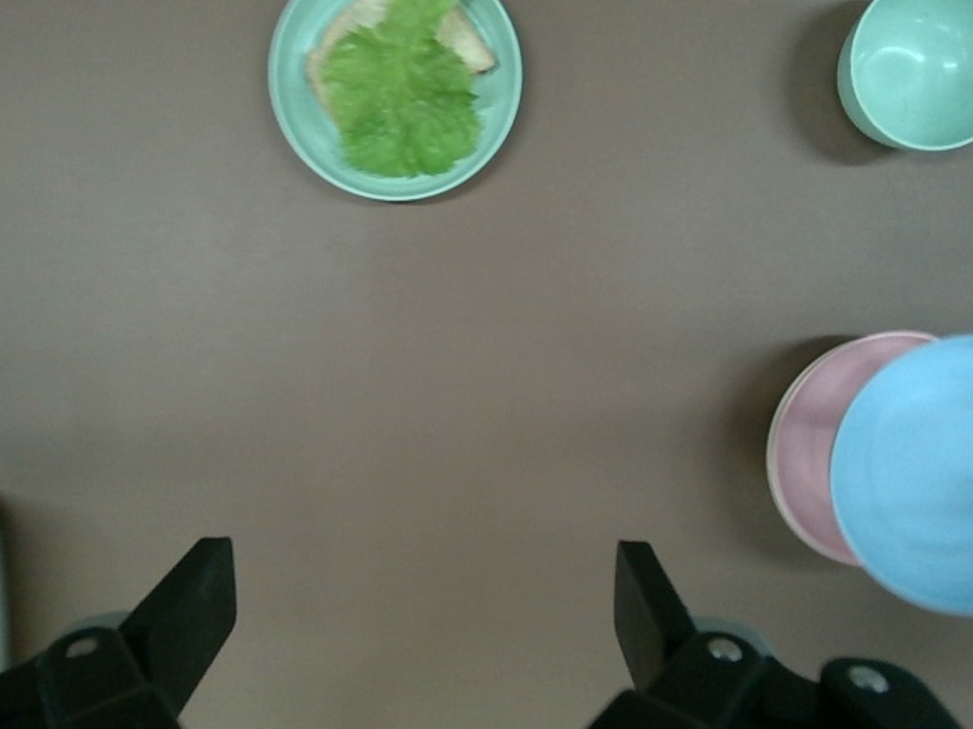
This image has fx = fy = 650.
What's the remaining forward stroke to the blue plate at pixel [925, 470]? No need to be exact. Tell me briefly.

Roughly 28 cm ahead of the tips.

How far must I translate sideways so my jaws align with the blue plate at pixel [925, 470]? No need to be exact. Tell me briefly.

It comes to 33 cm right.

